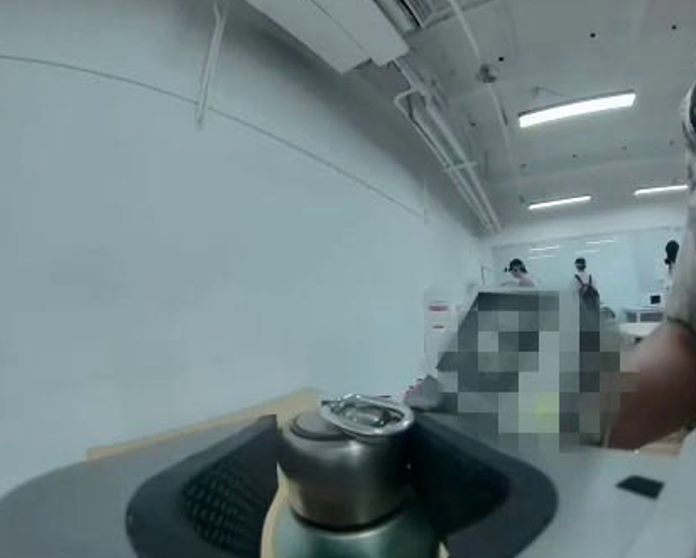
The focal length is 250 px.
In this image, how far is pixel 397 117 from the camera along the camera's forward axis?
2.84 meters

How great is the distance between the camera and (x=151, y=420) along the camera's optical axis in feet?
2.36

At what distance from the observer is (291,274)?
1352mm

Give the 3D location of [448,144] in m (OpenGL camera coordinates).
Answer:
(1.110, 1.488, -2.554)

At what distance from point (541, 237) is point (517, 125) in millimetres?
2857

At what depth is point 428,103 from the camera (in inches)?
75.36

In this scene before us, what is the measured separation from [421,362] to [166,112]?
282.7cm

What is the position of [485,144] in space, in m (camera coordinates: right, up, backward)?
(2.436, 2.391, -3.954)

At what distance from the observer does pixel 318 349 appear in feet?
4.74

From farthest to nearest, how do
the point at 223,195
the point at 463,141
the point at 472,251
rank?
the point at 472,251
the point at 463,141
the point at 223,195

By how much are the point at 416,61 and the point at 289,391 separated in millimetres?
2628

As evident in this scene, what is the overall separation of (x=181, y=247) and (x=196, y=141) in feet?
1.66

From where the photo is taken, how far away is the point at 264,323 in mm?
1180

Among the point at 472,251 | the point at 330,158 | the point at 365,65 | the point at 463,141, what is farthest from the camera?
the point at 472,251

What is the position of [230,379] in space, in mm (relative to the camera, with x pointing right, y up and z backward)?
(-510, -436, -1004)

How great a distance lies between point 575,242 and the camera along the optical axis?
15.024ft

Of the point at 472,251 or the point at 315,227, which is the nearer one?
the point at 315,227

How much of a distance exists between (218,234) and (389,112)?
259.0 centimetres

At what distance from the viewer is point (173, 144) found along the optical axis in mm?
892

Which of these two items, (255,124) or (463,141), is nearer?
(255,124)

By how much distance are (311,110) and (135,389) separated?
189.4 centimetres

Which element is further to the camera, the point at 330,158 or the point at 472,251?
the point at 472,251

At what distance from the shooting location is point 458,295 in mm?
3914
